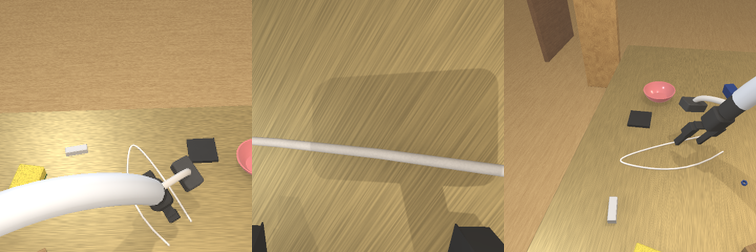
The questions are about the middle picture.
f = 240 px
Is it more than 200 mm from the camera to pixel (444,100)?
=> nope
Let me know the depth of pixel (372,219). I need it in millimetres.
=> 111 mm
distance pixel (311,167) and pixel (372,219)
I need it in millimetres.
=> 39 mm
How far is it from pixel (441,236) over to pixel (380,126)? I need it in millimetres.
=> 55 mm
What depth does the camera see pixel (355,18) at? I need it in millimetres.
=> 118 mm
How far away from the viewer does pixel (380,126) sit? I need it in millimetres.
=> 113 mm
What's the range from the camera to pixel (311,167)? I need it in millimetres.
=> 117 mm
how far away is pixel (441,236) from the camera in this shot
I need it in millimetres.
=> 106 mm
